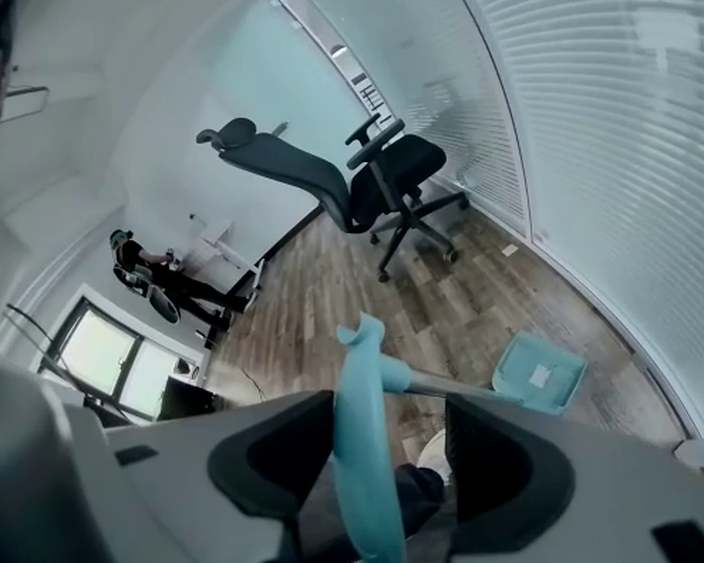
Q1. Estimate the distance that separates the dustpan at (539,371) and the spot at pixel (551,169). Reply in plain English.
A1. Looks like 62 cm.

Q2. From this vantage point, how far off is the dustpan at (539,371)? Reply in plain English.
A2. Estimated at 47 cm.

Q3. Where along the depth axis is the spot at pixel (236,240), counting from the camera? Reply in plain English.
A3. I'd estimate 274 cm.

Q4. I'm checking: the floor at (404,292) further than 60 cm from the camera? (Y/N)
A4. Y.

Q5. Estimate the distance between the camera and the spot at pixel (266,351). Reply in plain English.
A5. 163 cm, roughly.

